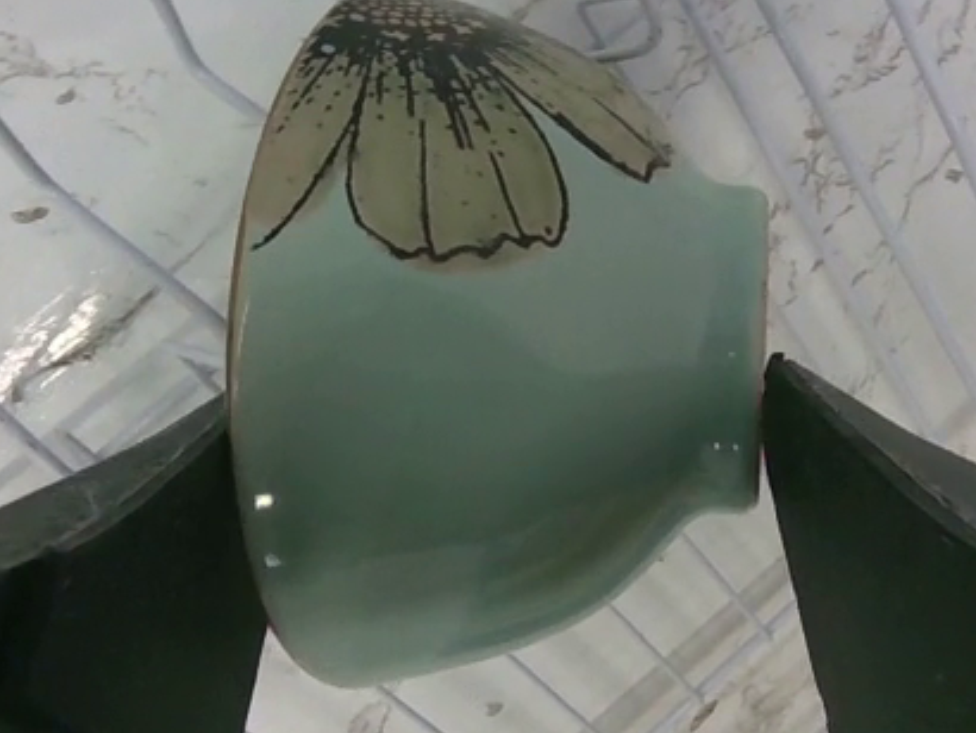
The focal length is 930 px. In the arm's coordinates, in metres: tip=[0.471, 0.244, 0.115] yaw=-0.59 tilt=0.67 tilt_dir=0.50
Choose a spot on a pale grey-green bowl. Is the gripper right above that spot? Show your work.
Pale grey-green bowl: pixel (503, 474)
Where the gripper would land: (531, 388)
Offset right in the picture ≈ -0.014 m
Offset up in the picture ≈ 0.004 m
Picture right, in the arm's axes = (cos(yaw), sin(yaw)) = (cos(-0.59), sin(-0.59)) = (0.831, -0.556)
Picture up, in the arm's axes = (-sin(yaw), cos(yaw)) = (0.556, 0.831)
Move = offset right × picture right + offset up × picture up = -0.014 × (0.831, -0.556) + 0.004 × (0.556, 0.831) = (-0.009, 0.011) m
Target = tip + move = (0.471, 0.244) + (-0.009, 0.011) = (0.462, 0.255) m
Distance to move = √((-0.009)² + 0.011²) = 0.014 m
Lined up (within 0.02 m)? 0.014 < 0.02, so yes
